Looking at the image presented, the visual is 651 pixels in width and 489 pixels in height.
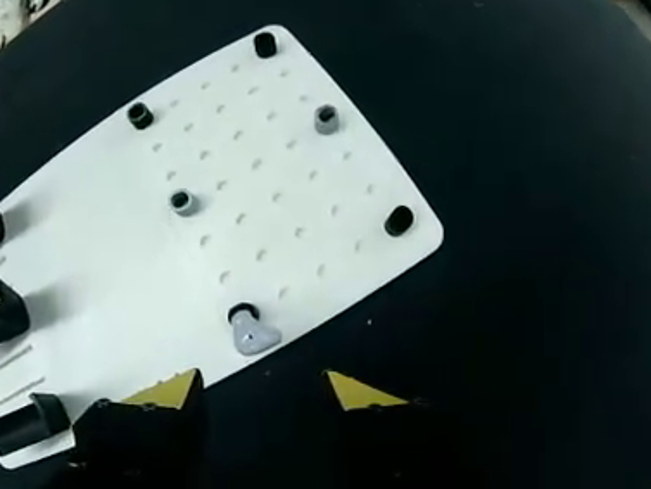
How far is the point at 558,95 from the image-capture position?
19.9 cm

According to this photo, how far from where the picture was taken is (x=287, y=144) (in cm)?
17.4

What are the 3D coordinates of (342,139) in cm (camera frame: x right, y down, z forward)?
(1.0, -5.2, 17.6)

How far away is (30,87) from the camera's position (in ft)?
0.626

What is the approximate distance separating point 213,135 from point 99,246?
83 millimetres

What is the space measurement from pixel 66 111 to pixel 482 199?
263 mm

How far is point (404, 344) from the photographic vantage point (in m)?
0.166

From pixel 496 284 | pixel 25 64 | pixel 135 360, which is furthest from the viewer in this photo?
pixel 25 64

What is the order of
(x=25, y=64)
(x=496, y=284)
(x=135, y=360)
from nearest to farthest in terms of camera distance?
(x=135, y=360) → (x=496, y=284) → (x=25, y=64)

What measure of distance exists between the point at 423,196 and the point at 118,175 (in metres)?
0.160

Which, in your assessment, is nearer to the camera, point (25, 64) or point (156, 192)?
point (156, 192)

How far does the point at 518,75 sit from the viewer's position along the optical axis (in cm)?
20.0

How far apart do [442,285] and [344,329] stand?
2.07 inches

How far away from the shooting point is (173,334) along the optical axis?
0.155 m

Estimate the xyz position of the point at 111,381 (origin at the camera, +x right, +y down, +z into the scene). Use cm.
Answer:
(-10.3, 7.0, 14.9)

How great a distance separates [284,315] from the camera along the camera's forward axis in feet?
0.523

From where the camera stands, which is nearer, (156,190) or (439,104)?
(156,190)

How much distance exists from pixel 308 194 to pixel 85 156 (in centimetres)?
13.0

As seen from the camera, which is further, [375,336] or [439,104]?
[439,104]

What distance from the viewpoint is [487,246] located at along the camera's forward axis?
0.177 meters

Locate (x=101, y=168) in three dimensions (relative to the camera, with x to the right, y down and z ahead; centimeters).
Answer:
(-12.2, -4.2, 16.9)

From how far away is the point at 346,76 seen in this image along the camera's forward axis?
0.193 metres

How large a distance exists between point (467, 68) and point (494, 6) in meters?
0.084
